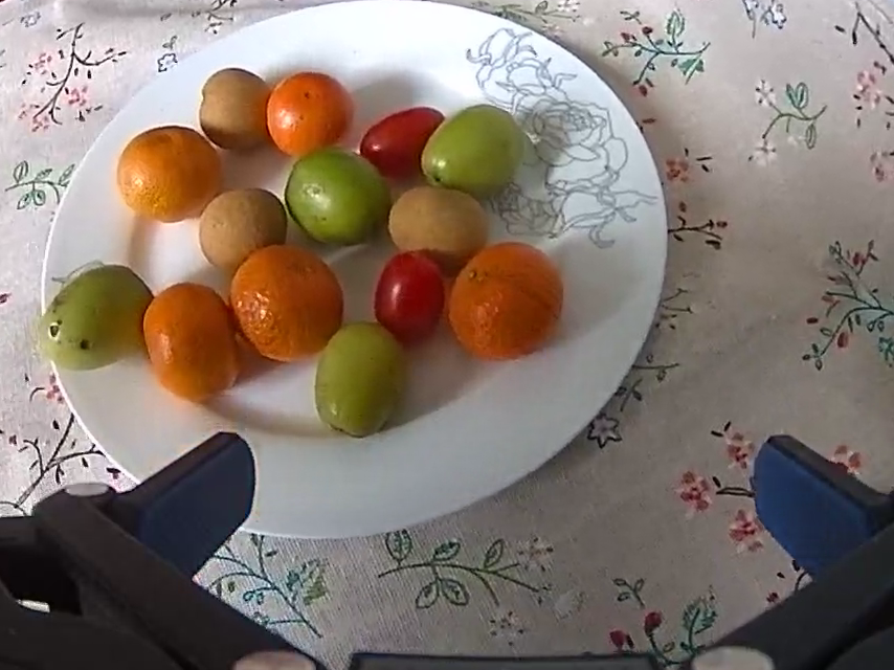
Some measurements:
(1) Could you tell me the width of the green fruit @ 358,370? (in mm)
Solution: 24 mm
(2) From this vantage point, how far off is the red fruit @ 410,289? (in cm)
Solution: 21.6 cm
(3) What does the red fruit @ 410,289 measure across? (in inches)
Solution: 0.8 in
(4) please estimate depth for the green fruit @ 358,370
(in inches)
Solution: 8.0 in
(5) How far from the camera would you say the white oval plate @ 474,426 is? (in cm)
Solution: 20.7 cm
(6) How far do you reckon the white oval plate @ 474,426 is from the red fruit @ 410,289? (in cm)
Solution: 4.2 cm
